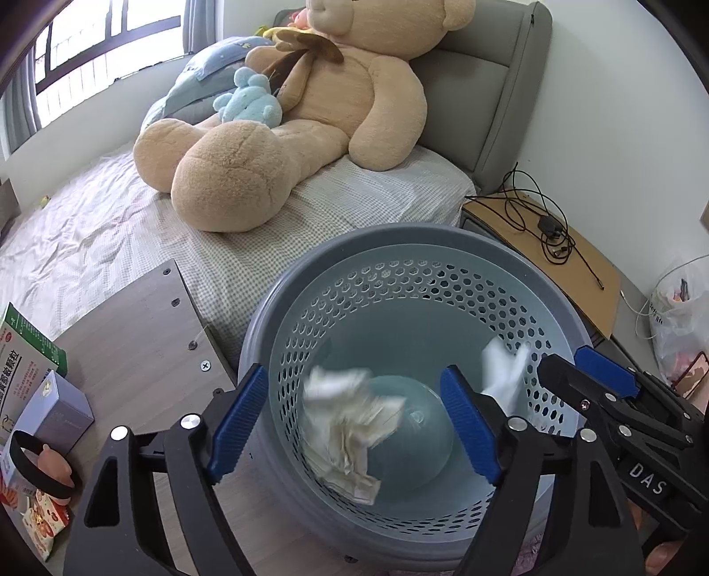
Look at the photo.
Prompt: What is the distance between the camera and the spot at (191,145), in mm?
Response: approx. 448 millimetres

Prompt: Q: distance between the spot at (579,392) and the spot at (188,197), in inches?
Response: approx. 16.9 inches

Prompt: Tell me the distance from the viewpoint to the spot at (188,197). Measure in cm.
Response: approx. 29.9 centimetres

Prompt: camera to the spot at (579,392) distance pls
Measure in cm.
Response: approx. 8.8 centimetres

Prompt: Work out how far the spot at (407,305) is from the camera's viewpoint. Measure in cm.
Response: approx. 29.8 centimetres

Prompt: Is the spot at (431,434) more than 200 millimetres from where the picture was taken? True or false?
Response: true

